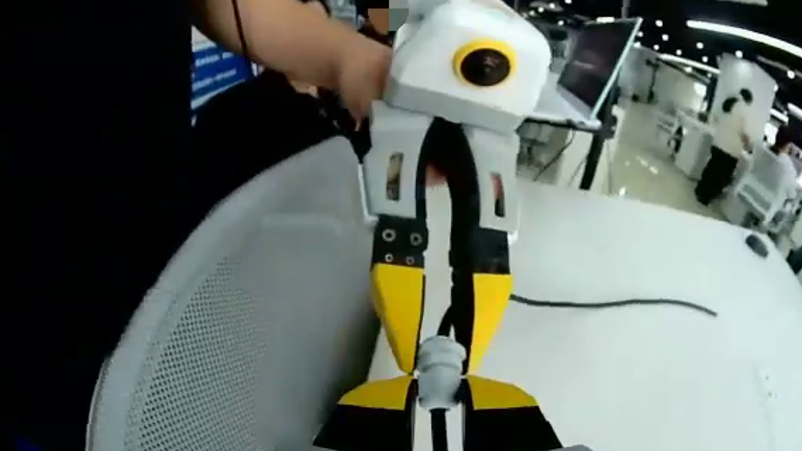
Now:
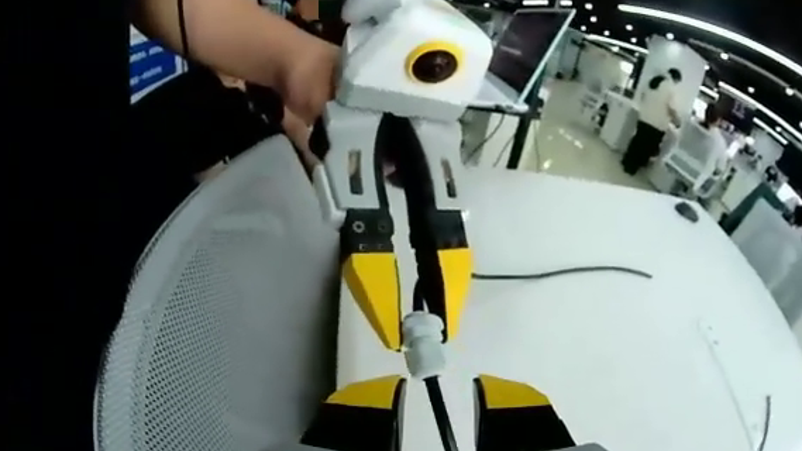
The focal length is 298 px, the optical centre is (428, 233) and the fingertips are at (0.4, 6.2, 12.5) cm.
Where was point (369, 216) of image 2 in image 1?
[403, 225]
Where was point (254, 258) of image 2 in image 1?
[300, 259]
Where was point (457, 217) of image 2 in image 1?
[502, 238]
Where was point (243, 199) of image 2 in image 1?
[293, 198]
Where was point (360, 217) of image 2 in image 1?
[392, 225]
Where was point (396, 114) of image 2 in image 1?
[448, 120]
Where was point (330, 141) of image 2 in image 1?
[372, 142]
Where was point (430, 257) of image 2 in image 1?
[468, 278]
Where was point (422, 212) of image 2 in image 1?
[466, 228]
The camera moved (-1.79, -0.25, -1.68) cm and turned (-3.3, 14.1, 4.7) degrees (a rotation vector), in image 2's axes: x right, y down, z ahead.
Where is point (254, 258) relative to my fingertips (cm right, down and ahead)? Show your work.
In image 1: (300, 259)
Lens distortion: too large to triangulate
Depth by eye ≈ 25.3 cm
Right of the camera ≈ -16.8 cm
Down from the camera ≈ 2.4 cm
From the fingertips = (right, down, depth) − fingertips = (-16.8, 2.4, 25.3) − (0.4, 6.2, 12.5) = (-17.2, -3.8, 12.8) cm
Between the fingers? no
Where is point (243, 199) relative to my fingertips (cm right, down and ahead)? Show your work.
In image 1: (293, 198)
Lens distortion: too large to triangulate
Depth by eye ≈ 25.0 cm
Right of the camera ≈ -18.1 cm
Down from the camera ≈ -3.4 cm
From the fingertips = (right, down, depth) − fingertips = (-18.1, -3.4, 25.0) − (0.4, 6.2, 12.5) = (-18.5, -9.6, 12.5) cm
Between the fingers? no
